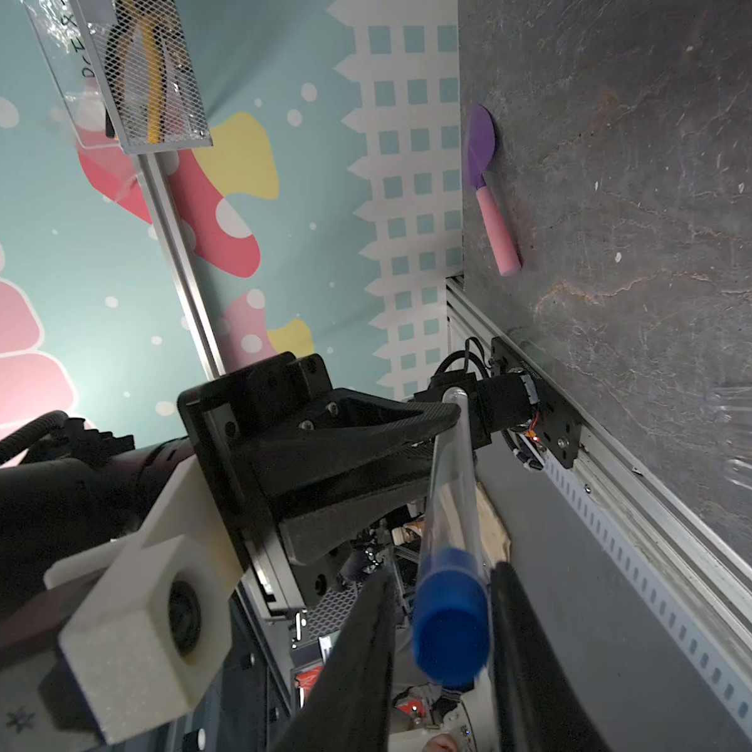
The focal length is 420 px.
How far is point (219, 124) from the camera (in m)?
0.569
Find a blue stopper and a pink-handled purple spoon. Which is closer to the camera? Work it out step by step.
Blue stopper: at (449, 601), depth ≈ 7.6 cm
Pink-handled purple spoon: at (482, 131), depth ≈ 50.9 cm
Compare the depths: 7.6 < 50.9
Answer: blue stopper
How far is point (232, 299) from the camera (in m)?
0.668
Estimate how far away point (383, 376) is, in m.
0.820
